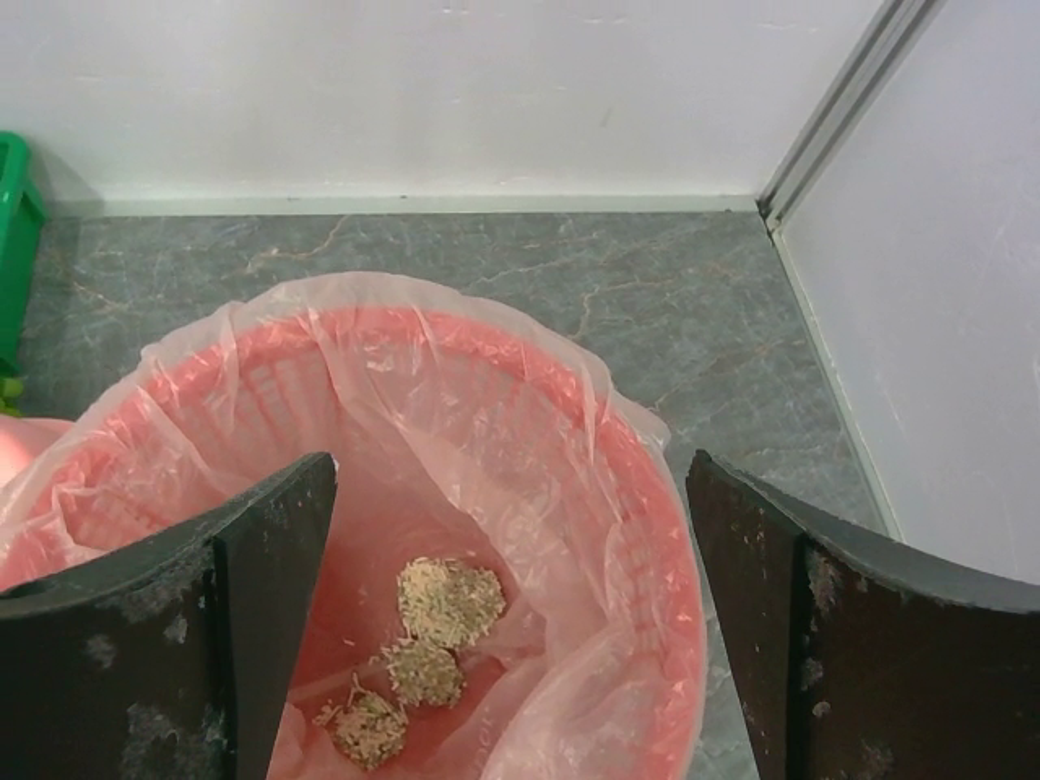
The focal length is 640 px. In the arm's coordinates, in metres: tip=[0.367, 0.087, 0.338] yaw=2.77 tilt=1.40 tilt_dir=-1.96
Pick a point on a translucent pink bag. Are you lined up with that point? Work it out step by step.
Translucent pink bag: pixel (485, 442)
Spot straight below the gripper: (460, 650)
Gap right in the picture ~ 0.004 m
Gap up in the picture ~ 0.076 m
Picture right, in the arm's axes = (cos(yaw), sin(yaw)) = (cos(2.77), sin(2.77)) = (-0.932, 0.363)
Picture up, in the arm's axes = (-sin(yaw), cos(yaw)) = (-0.363, -0.932)
Move = gap right * picture right + gap up * picture up = 0.004 * (-0.932, 0.363) + 0.076 * (-0.363, -0.932) = (-0.031, -0.069) m
Target = tip + move = (0.367, 0.087) + (-0.031, -0.069) = (0.336, 0.018) m
Length of the move = sqrt((-0.031)**2 + (-0.069)**2) = 0.076 m
Lined up (within 0.02 m)? 0.076 >= 0.02, so no
